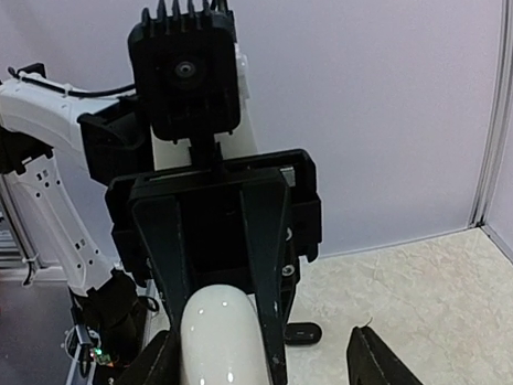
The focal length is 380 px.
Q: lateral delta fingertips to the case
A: The lateral offset of the case from the gripper fingertips is 1.0 cm to the left.
